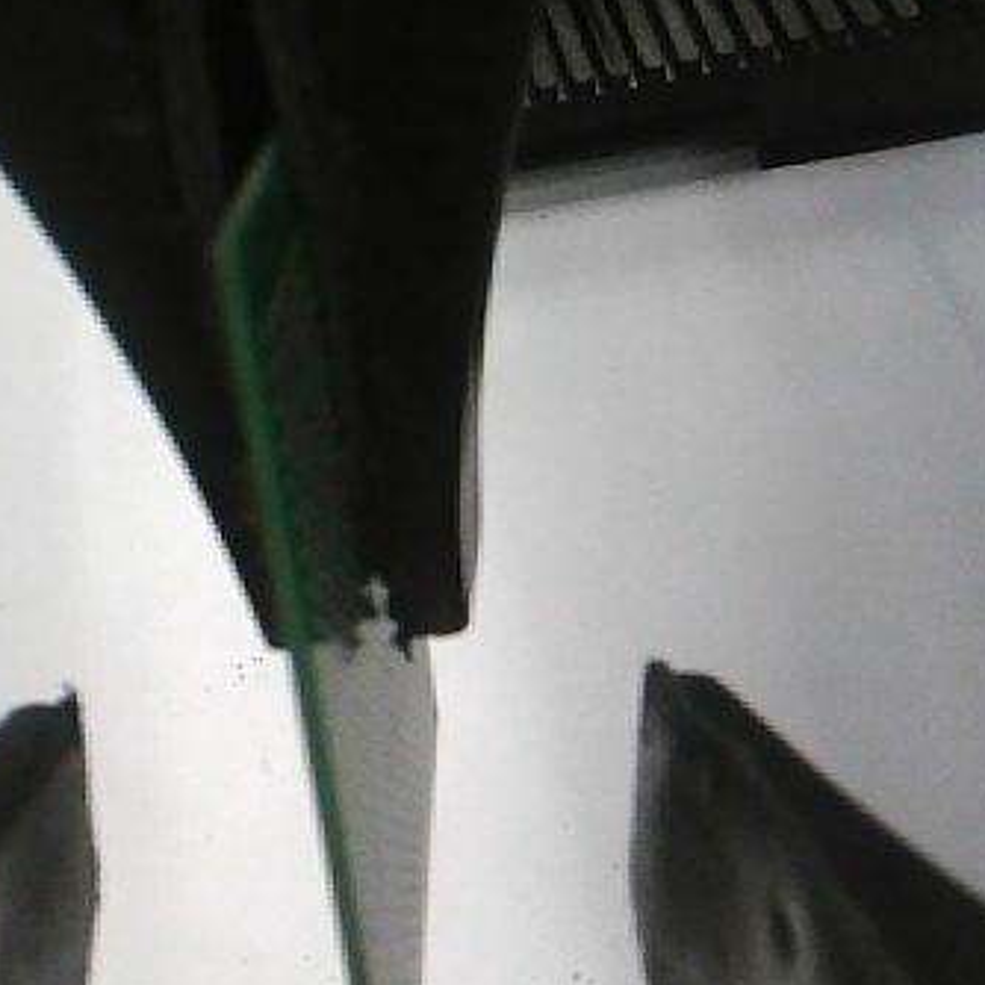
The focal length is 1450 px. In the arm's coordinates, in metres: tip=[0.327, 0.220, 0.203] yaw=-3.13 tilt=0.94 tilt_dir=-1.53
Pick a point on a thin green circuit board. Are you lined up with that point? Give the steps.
Thin green circuit board: pixel (364, 691)
Going straight down, the gripper lands at: (370, 798)
Offset right in the picture ≈ 0.000 m
Offset up in the picture ≈ 0.006 m
Picture right, in the arm's axes = (cos(yaw), sin(yaw)) = (cos(-3.13), sin(-3.13)) = (-1.000, -0.012)
Picture up, in the arm's axes = (-sin(yaw), cos(yaw)) = (0.012, -1.000)
Move = offset right × picture right + offset up × picture up = 0.000 × (-1.000, -0.012) + 0.006 × (0.012, -1.000) = (0.000, -0.006) m
New position = tip + move = (0.327, 0.220) + (0.000, -0.006) = (0.327, 0.214) m
Length of the move = √(0.000² + (-0.006)²) = 0.006 m
Lined up (within 0.02 m)? 0.006 < 0.02, so yes
